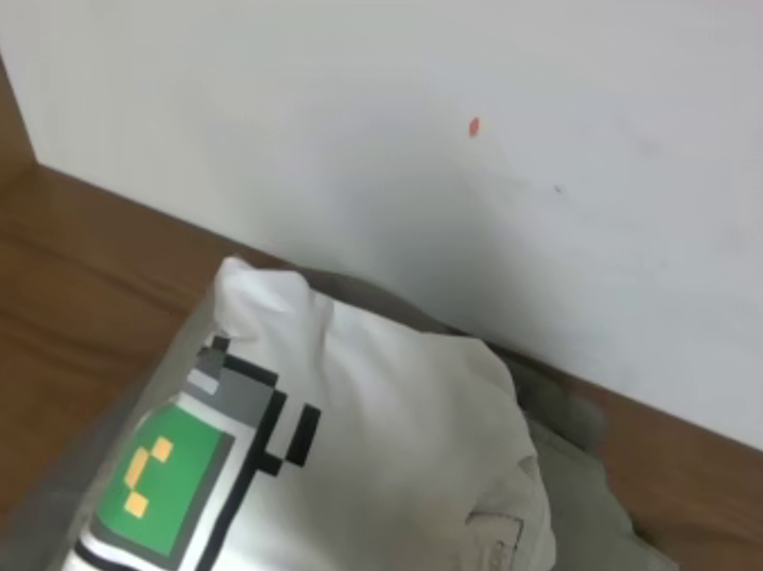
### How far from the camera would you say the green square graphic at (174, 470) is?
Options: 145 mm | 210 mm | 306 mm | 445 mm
306 mm

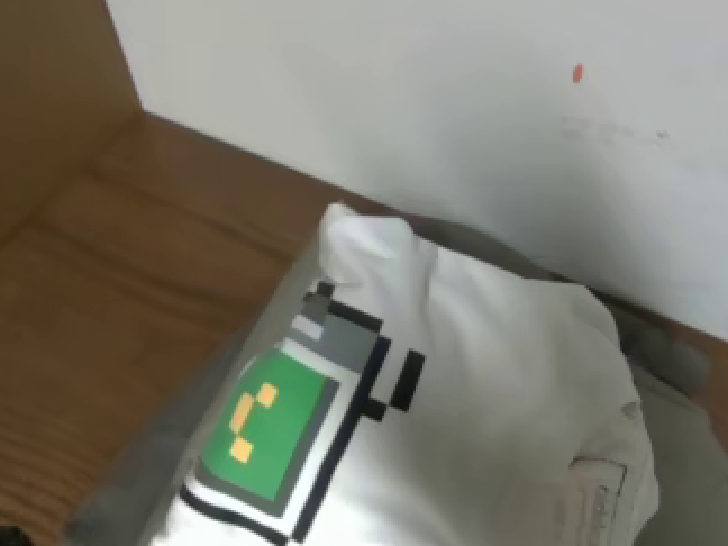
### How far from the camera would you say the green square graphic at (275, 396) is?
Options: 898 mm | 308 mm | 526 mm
308 mm

